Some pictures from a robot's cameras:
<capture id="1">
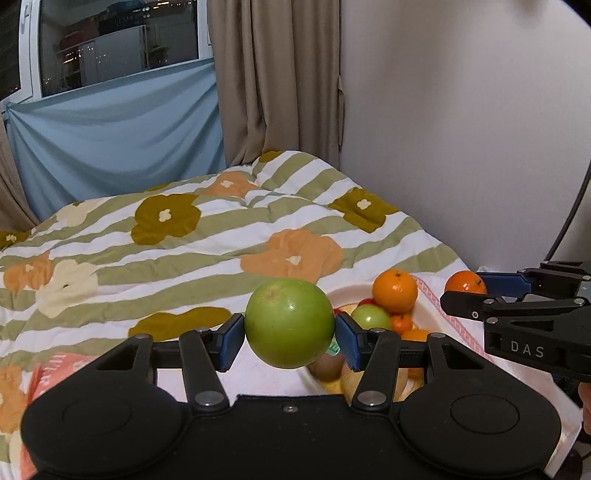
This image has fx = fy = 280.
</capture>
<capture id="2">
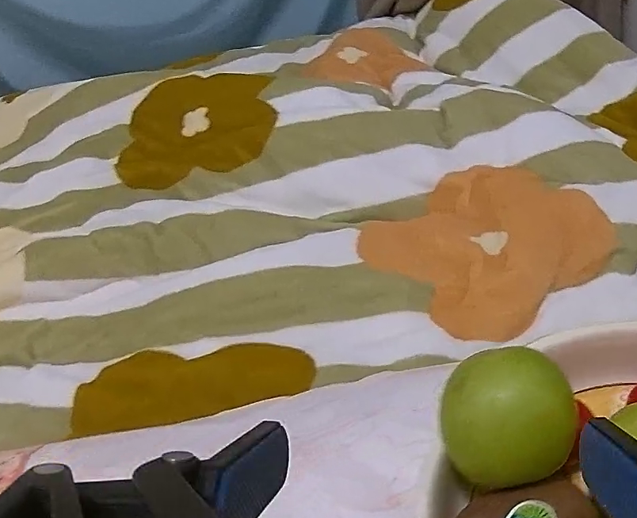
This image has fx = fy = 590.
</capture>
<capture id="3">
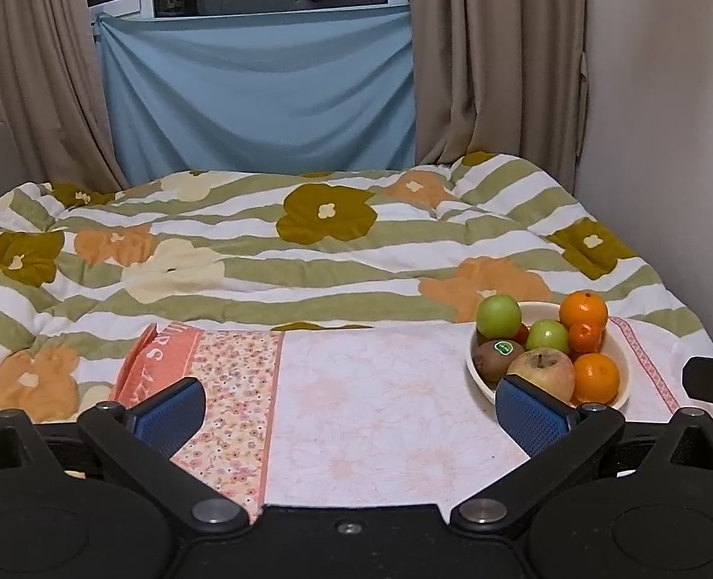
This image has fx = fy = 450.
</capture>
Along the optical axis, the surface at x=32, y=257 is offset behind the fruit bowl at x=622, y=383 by 50.3 centimetres.
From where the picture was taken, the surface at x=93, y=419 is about 8.7 centimetres away.
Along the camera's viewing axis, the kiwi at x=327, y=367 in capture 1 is 28.1 centimetres out.
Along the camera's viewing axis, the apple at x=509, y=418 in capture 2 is 19.6 centimetres out.
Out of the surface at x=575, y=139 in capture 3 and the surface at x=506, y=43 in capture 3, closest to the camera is the surface at x=506, y=43 in capture 3.
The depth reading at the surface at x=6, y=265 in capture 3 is 91.3 centimetres.
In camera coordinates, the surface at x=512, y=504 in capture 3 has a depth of 6.3 centimetres.
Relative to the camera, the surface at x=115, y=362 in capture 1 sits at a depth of 7.8 centimetres.
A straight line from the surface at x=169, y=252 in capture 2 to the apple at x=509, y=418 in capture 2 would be 55.6 centimetres long.
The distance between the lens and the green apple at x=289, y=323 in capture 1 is 13.0 centimetres.
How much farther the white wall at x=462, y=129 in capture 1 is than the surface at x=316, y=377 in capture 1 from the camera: 46.5 centimetres.
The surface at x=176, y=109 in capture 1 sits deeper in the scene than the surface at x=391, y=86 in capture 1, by 19.2 centimetres.
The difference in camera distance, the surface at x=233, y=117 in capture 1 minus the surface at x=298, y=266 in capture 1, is 39.0 centimetres.
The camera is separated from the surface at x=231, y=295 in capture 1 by 64.5 centimetres.
